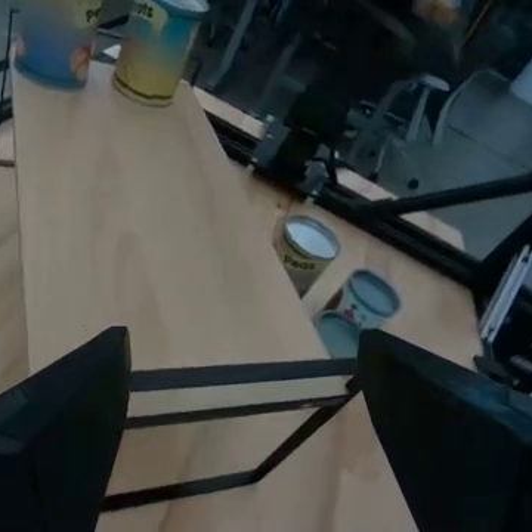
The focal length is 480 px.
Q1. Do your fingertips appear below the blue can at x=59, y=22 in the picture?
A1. Yes.

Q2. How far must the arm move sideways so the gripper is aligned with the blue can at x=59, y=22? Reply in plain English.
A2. Estimate: 13.4 centimeters to the left.

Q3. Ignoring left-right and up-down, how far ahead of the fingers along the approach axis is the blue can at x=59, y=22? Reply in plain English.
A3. 34.1 centimeters or so.

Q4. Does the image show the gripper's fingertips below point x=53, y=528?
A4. No.

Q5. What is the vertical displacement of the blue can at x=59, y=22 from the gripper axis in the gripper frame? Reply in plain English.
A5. Jog 11.4 centimeters up.

